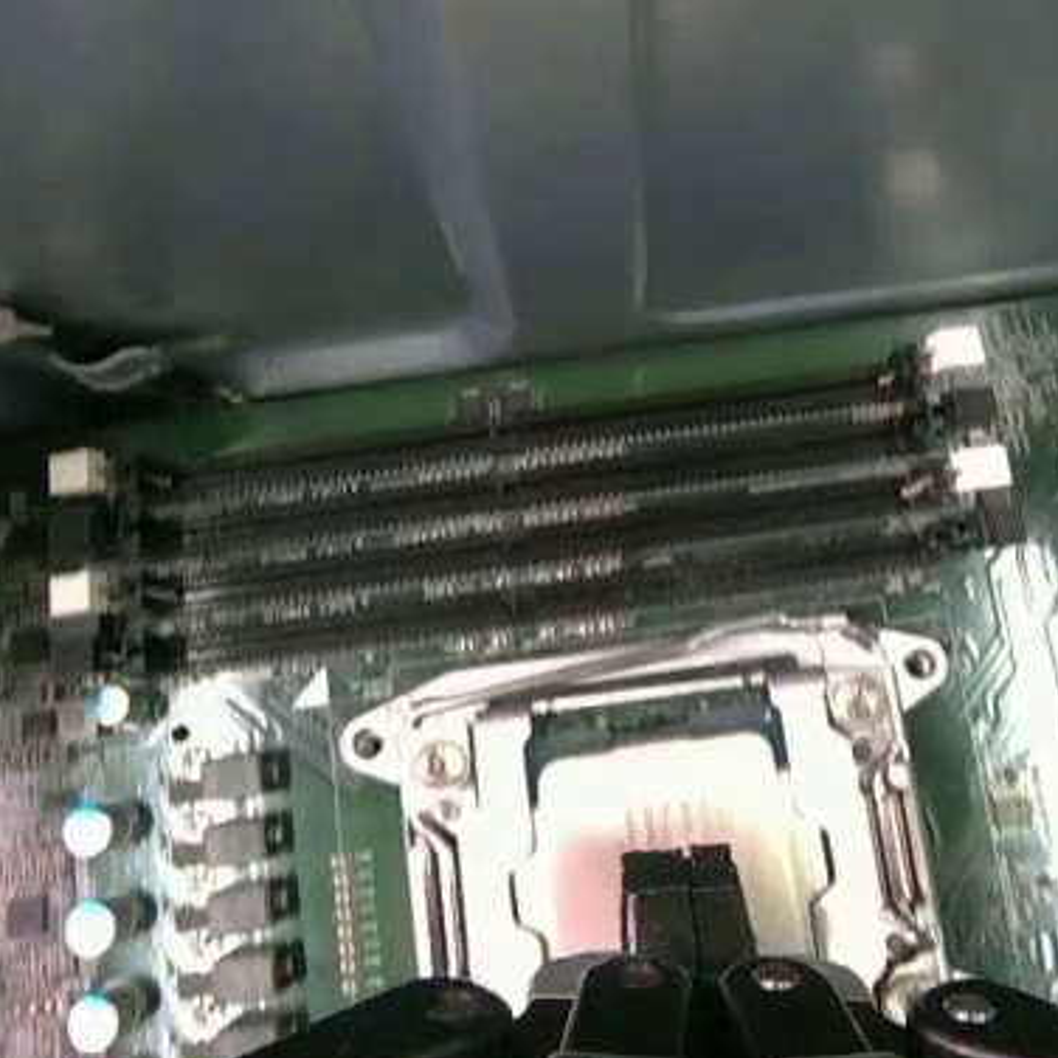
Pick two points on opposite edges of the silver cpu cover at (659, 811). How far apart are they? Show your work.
Physical size: about 8.3 cm
Edges: (404, 814), (916, 809)
Size in the image = sqrt((916 - 404)^2 + (814 - 809)^2) = 512 px
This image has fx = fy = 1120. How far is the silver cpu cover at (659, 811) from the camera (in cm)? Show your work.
Distance = focal length * physical size / size in the image = 1120 * 8.3 / 512 = 18.2 cm
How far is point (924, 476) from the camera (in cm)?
19.1
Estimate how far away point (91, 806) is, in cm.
17.9
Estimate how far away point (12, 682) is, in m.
0.191
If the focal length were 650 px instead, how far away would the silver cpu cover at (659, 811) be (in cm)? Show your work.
Distance = focal length * physical size / size in the image = 650 * 8.3 / 512 = 10.5 cm
